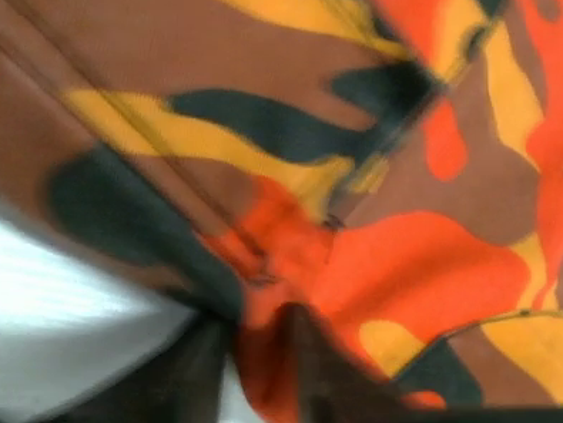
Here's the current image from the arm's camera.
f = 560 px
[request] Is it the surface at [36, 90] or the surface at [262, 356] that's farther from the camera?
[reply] the surface at [262, 356]
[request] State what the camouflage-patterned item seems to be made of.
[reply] It seems to be made of woven fabric with stitched seams.
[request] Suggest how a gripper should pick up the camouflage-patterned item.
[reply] Pinch a raised fold and lift gently.
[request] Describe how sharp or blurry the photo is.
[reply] The photo is blurry overall, especially toward the bottom edge.
